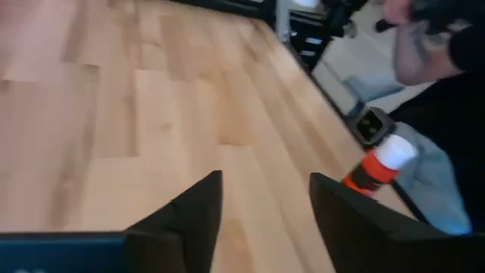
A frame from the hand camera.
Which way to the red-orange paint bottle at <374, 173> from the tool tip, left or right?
Right
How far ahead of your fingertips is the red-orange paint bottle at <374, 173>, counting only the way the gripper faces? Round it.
0.12 metres
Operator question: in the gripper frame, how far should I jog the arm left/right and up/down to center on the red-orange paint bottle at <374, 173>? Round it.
0.12 metres to the right and 0.06 metres down
